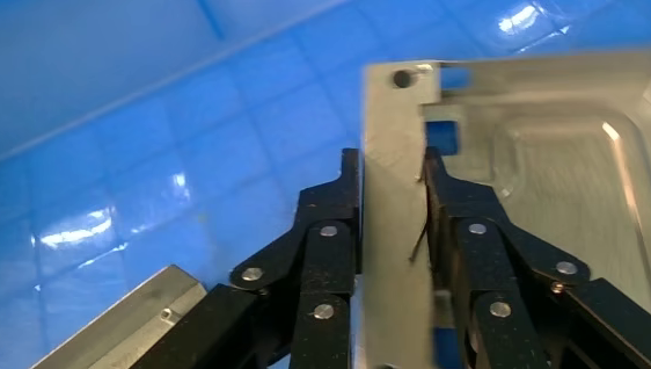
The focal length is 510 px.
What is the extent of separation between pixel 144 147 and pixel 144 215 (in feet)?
0.120

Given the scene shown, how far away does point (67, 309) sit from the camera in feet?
0.705

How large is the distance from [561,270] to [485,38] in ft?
0.514

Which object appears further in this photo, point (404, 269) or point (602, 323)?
point (404, 269)

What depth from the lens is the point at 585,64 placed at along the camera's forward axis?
0.621 ft

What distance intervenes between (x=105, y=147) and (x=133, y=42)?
53 millimetres

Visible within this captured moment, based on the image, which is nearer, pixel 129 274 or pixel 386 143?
pixel 386 143

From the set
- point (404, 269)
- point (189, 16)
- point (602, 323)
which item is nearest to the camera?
point (602, 323)

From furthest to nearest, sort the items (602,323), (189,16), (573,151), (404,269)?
(189,16) > (573,151) > (404,269) > (602,323)

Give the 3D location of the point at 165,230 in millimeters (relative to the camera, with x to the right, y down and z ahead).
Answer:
(-68, 19, 222)

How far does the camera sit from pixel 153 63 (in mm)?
251

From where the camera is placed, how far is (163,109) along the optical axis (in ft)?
0.838

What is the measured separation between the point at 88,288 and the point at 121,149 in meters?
0.068

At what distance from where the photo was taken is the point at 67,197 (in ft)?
0.796

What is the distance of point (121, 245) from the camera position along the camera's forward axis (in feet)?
0.733

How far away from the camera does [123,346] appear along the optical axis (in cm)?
20.3

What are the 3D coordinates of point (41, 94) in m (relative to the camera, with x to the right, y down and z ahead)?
(-0.133, -0.042, 0.241)

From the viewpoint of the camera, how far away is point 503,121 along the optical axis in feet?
0.652

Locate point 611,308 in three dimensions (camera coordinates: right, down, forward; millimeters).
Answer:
(54, 23, 92)

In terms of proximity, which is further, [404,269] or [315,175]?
[315,175]

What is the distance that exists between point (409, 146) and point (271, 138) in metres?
0.088

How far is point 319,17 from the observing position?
262 millimetres

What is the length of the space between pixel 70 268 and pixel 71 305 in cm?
1.7
